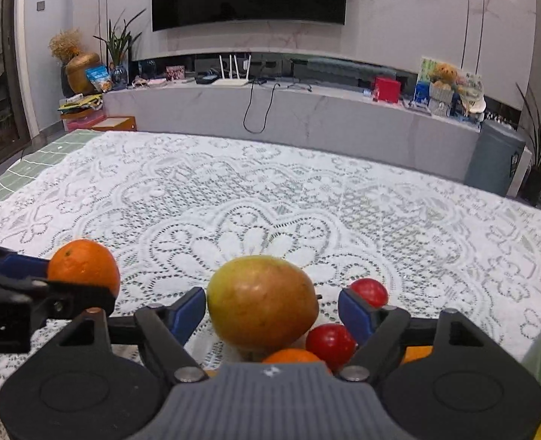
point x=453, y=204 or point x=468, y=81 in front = point x=453, y=204
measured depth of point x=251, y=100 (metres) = 1.44
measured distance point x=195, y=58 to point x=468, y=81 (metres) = 1.75
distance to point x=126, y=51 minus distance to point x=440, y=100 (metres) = 0.42
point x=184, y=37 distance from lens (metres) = 1.56
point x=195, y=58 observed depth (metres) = 1.68
